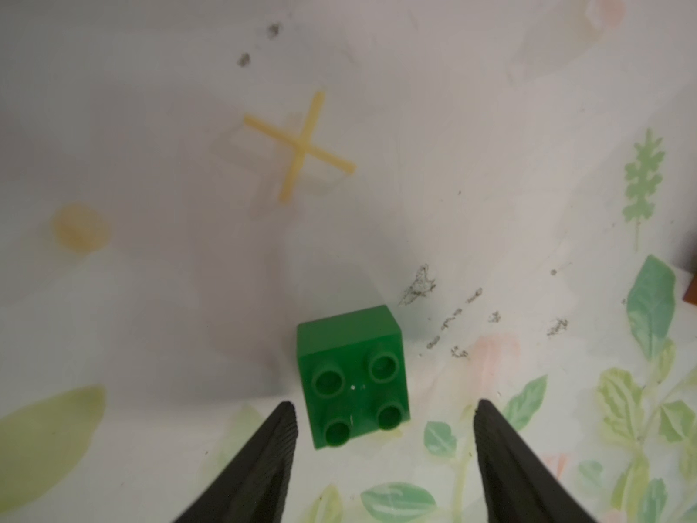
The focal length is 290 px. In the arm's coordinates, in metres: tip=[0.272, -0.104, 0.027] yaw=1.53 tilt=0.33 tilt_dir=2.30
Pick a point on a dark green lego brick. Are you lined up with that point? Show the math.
Dark green lego brick: at (352, 375)
Spot straight below the gripper: (388, 419)
Error right in the image ≈ -0.011 m
Error up in the image ≈ 0.018 m
Image right, in the arm's axes = (cos(yaw), sin(yaw)) = (cos(1.53), sin(1.53)) = (0.041, 0.999)
Image up, in the arm's axes = (-sin(yaw), cos(yaw)) = (-0.999, 0.041)
Move = error right × image right + error up × image up = -0.011 × (0.041, 0.999) + 0.018 × (-0.999, 0.041) = (-0.018, -0.010) m
New position = tip + move = (0.272, -0.104) + (-0.018, -0.010) = (0.254, -0.114) m
Distance to move = √((-0.018)² + (-0.010)²) = 0.021 m
Lined up (within 0.02 m)? 0.021 ≥ 0.02, so no
